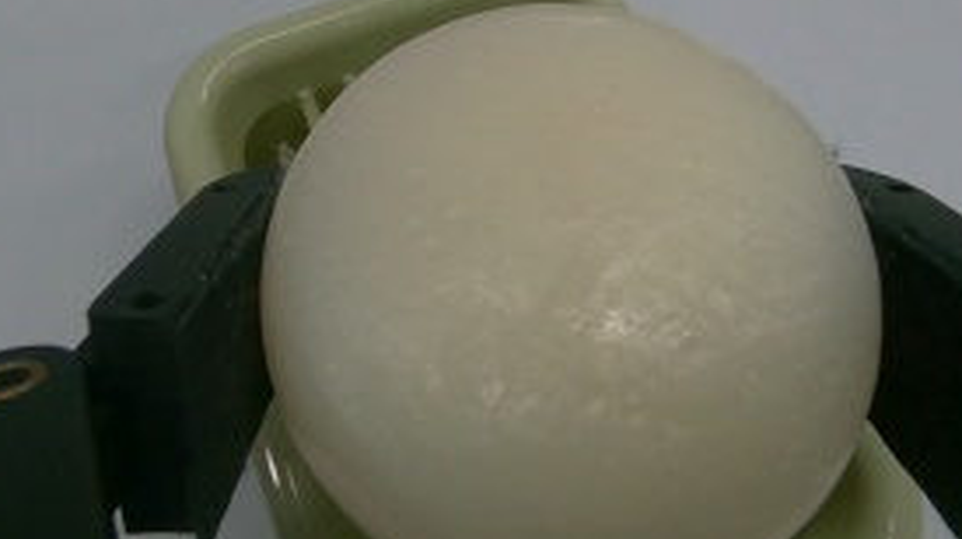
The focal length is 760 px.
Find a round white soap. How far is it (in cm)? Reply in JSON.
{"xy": [575, 288], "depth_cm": 6.7}
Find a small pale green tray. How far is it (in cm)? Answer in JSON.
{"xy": [253, 92], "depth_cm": 13.4}
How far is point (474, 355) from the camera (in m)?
0.066
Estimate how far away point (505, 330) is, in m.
0.066
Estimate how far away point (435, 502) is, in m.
0.065
